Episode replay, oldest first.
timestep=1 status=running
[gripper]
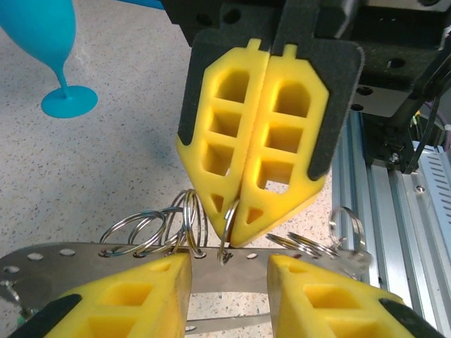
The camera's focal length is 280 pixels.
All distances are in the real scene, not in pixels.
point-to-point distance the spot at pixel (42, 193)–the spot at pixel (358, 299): 33 cm
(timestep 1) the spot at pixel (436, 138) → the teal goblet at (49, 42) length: 55 cm
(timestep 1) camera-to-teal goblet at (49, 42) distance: 31 cm
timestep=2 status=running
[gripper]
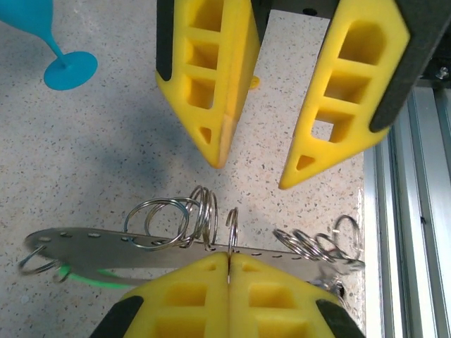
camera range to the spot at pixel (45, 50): 41 cm
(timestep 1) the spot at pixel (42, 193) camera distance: 30 cm
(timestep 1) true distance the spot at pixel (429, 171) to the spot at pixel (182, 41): 48 cm
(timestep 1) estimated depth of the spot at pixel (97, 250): 9 cm
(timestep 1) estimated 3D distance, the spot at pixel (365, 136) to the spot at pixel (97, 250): 40 cm
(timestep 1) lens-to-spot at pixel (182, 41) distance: 55 cm
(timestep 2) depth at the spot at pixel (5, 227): 27 cm
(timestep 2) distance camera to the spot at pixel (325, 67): 8 cm
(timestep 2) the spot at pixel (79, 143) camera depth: 32 cm
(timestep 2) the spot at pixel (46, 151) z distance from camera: 31 cm
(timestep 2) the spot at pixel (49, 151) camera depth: 31 cm
